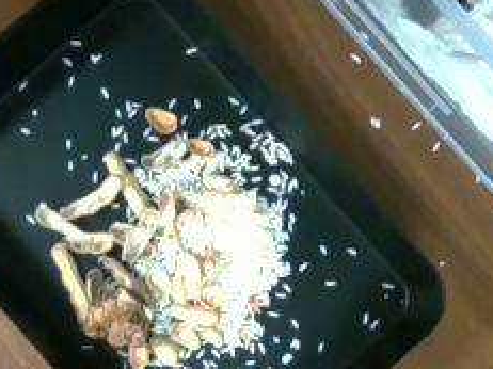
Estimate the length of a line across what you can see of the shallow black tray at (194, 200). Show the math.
Real span ≈ 20.0 cm
Endpoints: (33, 340), (296, 113)
Span in pixels = √((296 - 33)² + (340 - 113)²) = 347 px
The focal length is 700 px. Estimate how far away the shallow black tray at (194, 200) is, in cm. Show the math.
Distance = focal length · real span / span in pixels = 700 · 20.0 / 347 = 40.3 cm
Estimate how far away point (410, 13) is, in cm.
37.8
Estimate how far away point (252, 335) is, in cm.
40.6
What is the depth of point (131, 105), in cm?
40.8
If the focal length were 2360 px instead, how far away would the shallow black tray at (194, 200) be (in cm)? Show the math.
Distance = focal length · real span / span in pixels = 2360 · 20.0 / 347 = 136.0 cm
